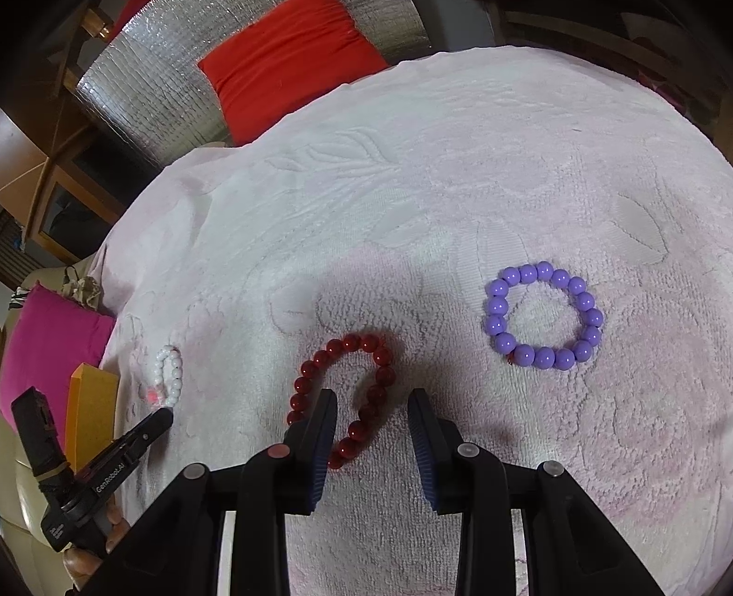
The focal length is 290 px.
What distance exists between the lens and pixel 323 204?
215mm

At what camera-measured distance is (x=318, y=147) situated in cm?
28.5

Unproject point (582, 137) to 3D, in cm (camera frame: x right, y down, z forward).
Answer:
(16.8, -13.2, 15.1)

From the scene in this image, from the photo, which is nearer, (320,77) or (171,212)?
(171,212)

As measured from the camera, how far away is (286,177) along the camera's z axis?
278mm

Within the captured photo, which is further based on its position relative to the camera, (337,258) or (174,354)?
(174,354)

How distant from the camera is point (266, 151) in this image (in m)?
0.36

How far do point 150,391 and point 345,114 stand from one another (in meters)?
0.40

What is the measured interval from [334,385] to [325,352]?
0.059 feet

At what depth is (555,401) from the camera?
0.10 m

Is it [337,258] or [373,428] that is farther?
[337,258]

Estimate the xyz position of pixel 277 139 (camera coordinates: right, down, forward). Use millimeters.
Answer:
(-133, -244, 373)

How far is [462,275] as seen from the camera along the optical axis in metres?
0.14

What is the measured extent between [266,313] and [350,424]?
9.8 centimetres

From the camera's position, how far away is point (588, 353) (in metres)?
0.09

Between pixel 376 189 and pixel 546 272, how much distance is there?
129 millimetres

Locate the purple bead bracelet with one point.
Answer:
[543,316]

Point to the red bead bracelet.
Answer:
[345,394]

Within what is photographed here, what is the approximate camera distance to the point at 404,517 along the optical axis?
96 millimetres
